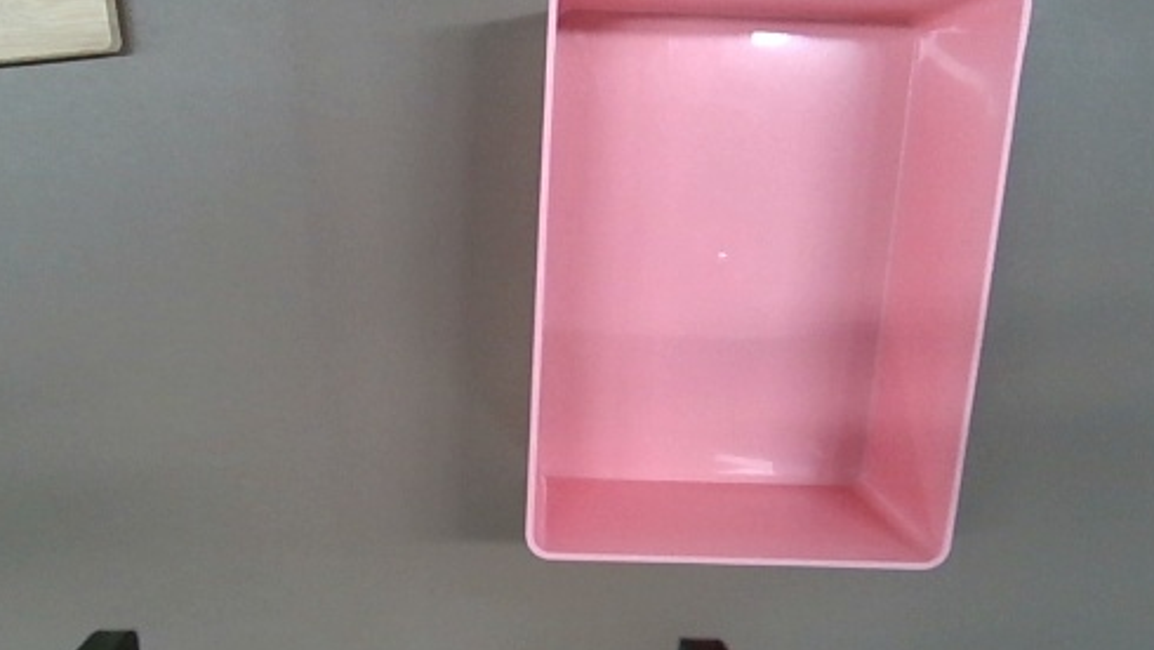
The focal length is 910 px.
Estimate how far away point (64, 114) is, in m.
0.563
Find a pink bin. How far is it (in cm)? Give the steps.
Position in the image: (778, 142)
Edge pixels: (540, 255), (990, 276)
Span in the image = sqrt((990 - 540)^2 + (276 - 255)^2) = 450 px
Actual span ≈ 25.3 cm
Depth = focal length * actual span / span in the image = 910 * 25.3 / 450 = 51.2 cm
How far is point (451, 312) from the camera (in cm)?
58.8
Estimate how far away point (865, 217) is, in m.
0.573
